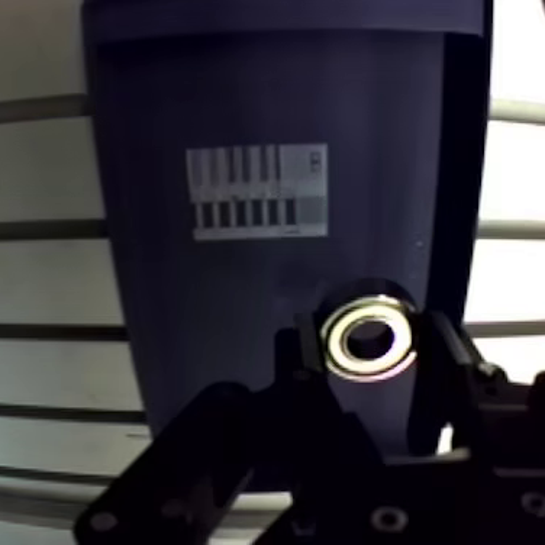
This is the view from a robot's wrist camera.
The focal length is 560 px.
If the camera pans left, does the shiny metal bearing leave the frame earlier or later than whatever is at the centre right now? earlier
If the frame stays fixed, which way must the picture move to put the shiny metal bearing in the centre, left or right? left
